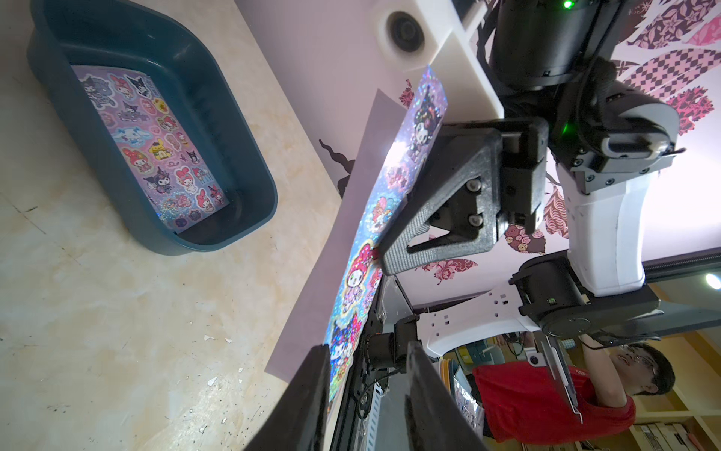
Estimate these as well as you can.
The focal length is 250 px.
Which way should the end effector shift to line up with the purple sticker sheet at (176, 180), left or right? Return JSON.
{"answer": "left"}

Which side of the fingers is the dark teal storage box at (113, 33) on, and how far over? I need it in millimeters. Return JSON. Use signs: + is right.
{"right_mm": -263}

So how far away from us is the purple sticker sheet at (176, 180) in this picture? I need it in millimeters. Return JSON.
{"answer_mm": 291}

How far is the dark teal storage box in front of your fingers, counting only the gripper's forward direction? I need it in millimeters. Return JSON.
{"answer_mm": 255}

